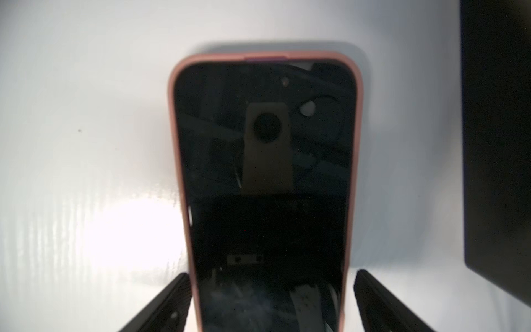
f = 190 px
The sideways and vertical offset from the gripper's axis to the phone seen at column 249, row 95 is 8 mm left and 80 mm up.
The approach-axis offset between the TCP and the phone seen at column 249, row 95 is 16 mm.
